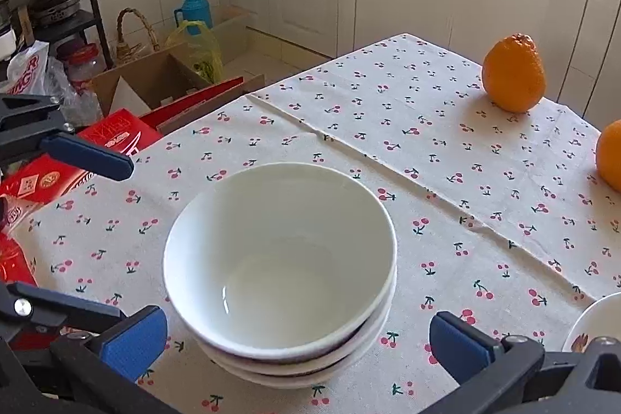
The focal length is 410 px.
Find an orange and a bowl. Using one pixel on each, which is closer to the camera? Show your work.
Orange: pixel (513, 75), depth ≈ 40.1 cm
Bowl: pixel (281, 258), depth ≈ 23.5 cm
Comparison: 23.5 < 40.1
Closer to the camera: bowl
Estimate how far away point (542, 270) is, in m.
0.283
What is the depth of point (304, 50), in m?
1.608
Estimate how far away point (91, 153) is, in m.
0.215
